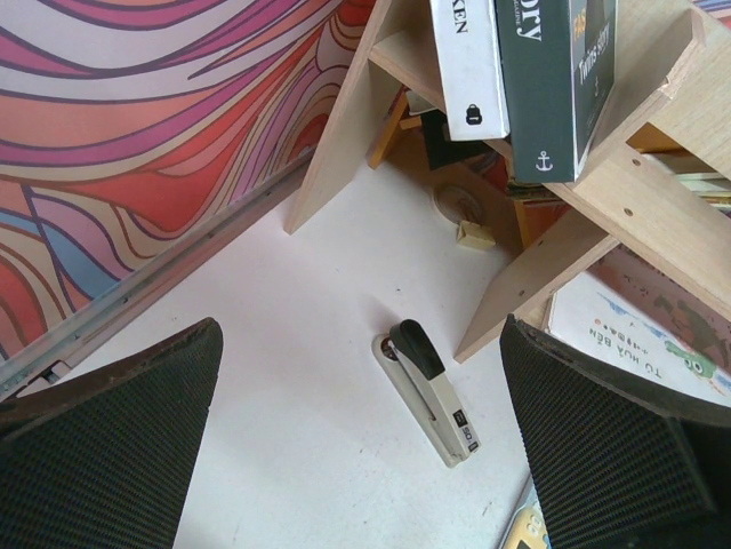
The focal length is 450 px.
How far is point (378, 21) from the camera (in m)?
0.342
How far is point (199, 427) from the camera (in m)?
0.131
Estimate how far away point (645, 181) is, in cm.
40.7
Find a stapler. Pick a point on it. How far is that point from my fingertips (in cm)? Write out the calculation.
Where the fingertips would meet: at (360, 328), depth ≈ 14.9 cm
Stapler: at (407, 355), depth ≈ 45.1 cm
Forward = object depth − fingertip depth = 45.1 − 14.9 = 30.2 cm
Right of the fingertips ≈ 4.3 cm
Down from the fingertips ≈ 6.3 cm
Straight-line distance = √(forward² + right² + down²) = √(30.2² + 4.3² + 6.3²) = 31.1 cm
